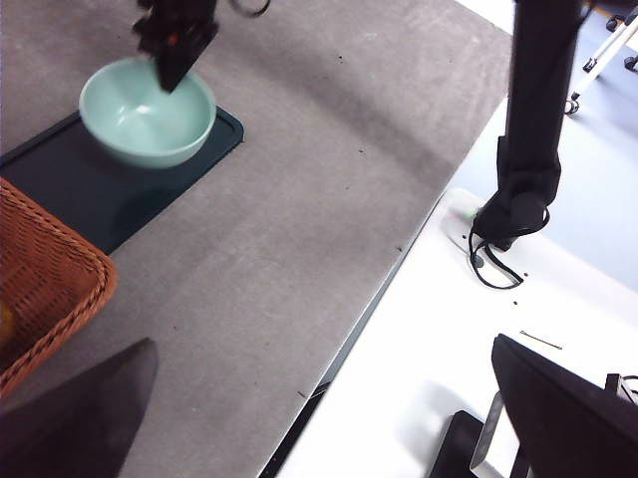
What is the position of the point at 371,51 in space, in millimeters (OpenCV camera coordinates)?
(75, -321, 771)

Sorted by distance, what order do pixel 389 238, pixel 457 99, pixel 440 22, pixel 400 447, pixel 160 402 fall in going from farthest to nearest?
pixel 440 22 → pixel 457 99 → pixel 389 238 → pixel 400 447 → pixel 160 402

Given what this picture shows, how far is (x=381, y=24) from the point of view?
0.820 meters

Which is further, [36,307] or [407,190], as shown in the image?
[407,190]

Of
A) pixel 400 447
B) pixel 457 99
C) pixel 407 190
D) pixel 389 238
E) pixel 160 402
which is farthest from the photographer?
pixel 457 99

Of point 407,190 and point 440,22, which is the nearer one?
point 407,190

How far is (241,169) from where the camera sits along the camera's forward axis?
1.866 ft

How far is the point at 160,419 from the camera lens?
0.402 m

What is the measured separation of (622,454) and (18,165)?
22.68 inches

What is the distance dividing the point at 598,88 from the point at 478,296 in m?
2.349

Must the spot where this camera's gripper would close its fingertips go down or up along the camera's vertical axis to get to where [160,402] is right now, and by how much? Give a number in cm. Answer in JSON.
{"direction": "down", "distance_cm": 11.7}

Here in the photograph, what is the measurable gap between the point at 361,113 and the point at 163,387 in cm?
46.8

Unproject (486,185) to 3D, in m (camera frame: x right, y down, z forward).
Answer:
(0.235, -0.080, 0.667)

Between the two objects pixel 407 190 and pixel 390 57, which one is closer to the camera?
pixel 407 190

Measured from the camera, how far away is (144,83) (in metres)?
0.504

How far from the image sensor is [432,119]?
2.357ft

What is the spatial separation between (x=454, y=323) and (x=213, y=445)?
29.2cm

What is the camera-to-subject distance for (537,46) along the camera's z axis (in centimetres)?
41.5

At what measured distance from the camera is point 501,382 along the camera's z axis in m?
0.115

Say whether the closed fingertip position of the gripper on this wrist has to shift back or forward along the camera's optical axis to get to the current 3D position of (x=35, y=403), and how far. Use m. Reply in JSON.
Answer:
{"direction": "back", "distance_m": 0.036}

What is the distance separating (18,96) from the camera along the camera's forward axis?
0.542 m

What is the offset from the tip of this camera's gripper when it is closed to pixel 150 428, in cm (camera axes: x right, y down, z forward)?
(-15.5, 13.5, 27.3)

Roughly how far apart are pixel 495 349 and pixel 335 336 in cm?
37.3

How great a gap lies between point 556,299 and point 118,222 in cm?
53.6

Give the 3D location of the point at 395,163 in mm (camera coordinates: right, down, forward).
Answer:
(97, -109, 644)

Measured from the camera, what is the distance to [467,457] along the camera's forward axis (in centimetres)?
43.2

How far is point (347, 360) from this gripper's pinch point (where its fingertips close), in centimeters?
36.5
